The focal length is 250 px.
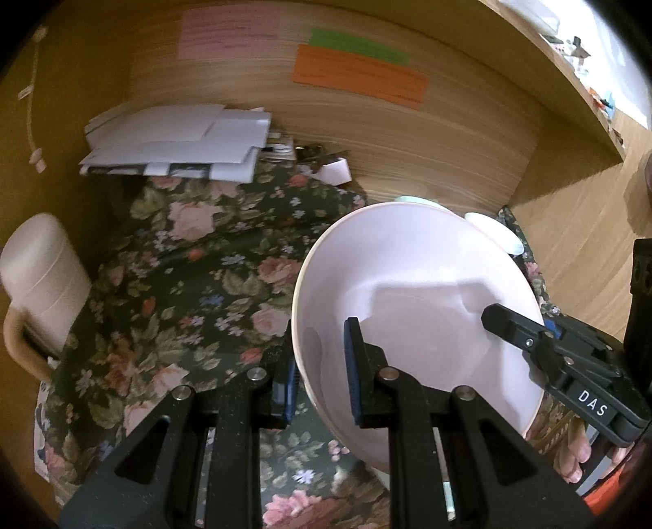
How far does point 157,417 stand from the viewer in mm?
50

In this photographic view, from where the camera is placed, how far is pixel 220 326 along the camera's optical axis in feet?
0.705

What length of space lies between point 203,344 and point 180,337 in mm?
25

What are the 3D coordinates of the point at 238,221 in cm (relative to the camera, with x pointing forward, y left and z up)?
(26.8, 9.8, 4.4)

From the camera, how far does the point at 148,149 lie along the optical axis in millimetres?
184

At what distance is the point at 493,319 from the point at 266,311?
0.202m

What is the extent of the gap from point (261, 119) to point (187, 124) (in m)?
0.089

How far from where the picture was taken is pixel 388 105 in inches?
12.77

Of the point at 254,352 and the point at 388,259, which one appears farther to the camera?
the point at 254,352

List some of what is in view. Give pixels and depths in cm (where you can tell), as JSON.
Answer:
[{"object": "large pale pink plate", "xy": [415, 317], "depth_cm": 15.1}, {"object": "floral cloth", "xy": [183, 293], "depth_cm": 23.1}, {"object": "beige mug", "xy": [40, 276]}]

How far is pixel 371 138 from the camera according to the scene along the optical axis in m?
0.361

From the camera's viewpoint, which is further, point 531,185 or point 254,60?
point 531,185

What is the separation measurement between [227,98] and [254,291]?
0.276 meters

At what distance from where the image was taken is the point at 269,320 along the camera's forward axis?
235 mm

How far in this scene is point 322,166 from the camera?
311 mm

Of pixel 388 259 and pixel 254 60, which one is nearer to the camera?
pixel 388 259

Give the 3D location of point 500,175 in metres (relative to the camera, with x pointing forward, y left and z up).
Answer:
(0.424, -0.382, 0.187)

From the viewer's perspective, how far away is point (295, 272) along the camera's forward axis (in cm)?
29.1
